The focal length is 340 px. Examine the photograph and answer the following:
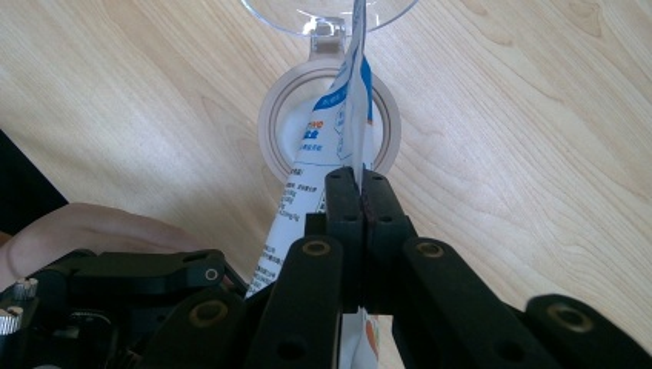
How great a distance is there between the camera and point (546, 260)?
11.17 inches

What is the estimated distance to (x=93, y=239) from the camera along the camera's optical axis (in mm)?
163

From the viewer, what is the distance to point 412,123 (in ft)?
0.913

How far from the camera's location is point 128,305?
0.420 ft

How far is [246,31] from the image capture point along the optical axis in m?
0.274

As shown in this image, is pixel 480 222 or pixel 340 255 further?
pixel 480 222

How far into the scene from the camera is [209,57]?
0.273 metres

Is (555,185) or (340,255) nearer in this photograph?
(340,255)

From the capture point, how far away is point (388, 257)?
8.2 cm

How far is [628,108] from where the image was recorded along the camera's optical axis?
283 mm

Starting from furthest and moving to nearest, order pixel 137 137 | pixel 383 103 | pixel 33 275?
pixel 137 137, pixel 383 103, pixel 33 275

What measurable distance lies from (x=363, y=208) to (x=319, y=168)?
0.059 metres

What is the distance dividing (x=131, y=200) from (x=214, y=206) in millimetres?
68

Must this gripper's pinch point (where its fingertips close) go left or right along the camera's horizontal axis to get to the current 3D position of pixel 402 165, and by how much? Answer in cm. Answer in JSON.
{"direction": "right", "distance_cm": 5.5}

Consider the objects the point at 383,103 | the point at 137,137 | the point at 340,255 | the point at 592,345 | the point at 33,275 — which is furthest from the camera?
the point at 137,137

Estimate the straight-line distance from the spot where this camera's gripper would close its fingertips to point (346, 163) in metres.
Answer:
0.026

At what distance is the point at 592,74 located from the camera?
282mm

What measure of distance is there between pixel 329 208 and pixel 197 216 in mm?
216

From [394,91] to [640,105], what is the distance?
0.212 metres

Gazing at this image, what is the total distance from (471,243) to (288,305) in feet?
0.855

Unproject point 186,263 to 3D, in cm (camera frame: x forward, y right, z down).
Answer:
(13.5, -5.6, 3.2)

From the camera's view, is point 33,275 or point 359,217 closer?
point 359,217

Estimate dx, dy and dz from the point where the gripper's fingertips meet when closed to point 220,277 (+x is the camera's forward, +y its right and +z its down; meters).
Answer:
(0.029, -0.053, 0.033)

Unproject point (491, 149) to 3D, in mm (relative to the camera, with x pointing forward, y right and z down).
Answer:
(281, 140, -29)

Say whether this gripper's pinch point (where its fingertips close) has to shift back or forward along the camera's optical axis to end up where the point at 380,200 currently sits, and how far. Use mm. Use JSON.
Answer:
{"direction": "back", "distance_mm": 20}

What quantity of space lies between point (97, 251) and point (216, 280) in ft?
0.228

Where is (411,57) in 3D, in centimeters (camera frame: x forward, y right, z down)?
(27.7, 7.2, -10.5)
